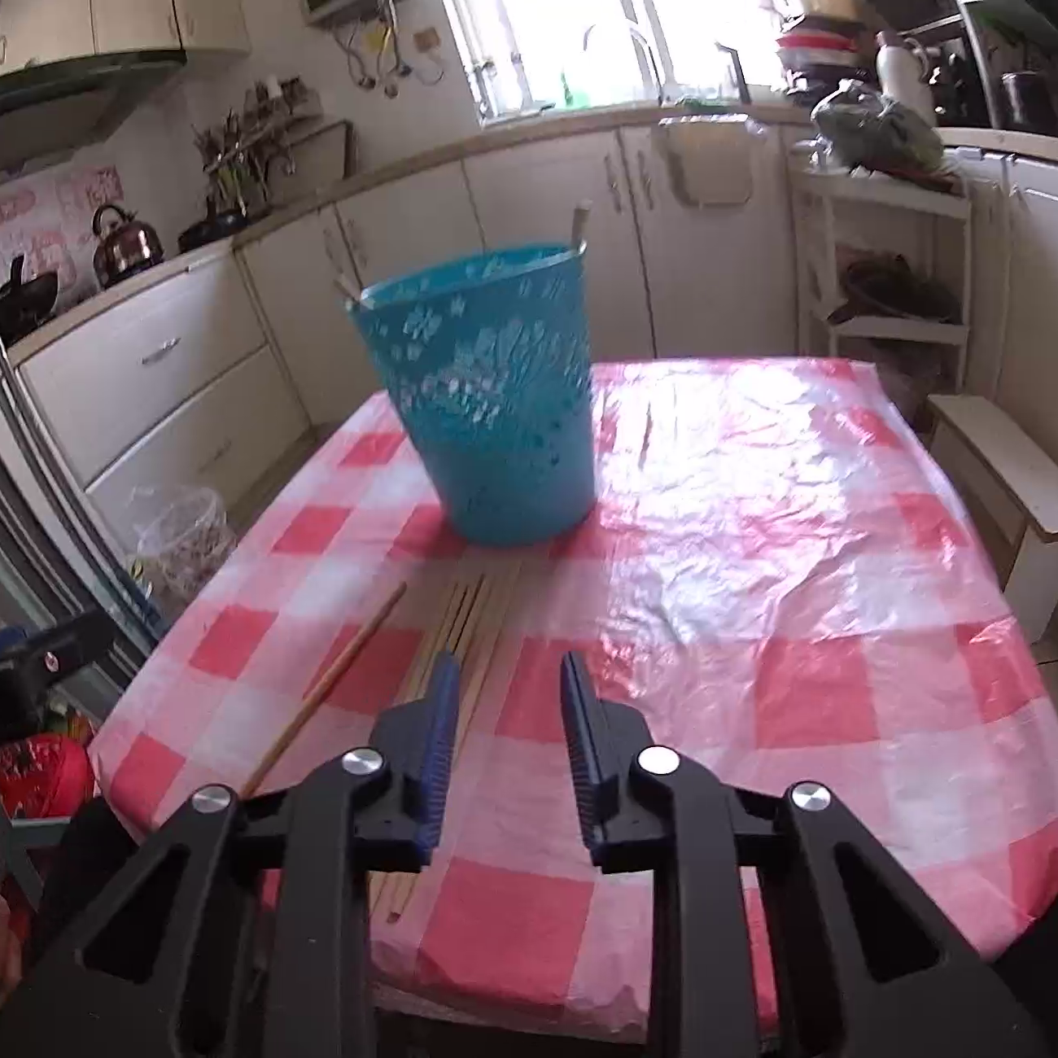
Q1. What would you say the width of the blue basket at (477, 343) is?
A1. 10.0 cm.

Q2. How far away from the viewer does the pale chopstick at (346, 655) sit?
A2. 25.5 cm.

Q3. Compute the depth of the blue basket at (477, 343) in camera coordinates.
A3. 21.0 cm.

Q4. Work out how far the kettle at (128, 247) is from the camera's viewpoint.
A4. 94.8 cm.

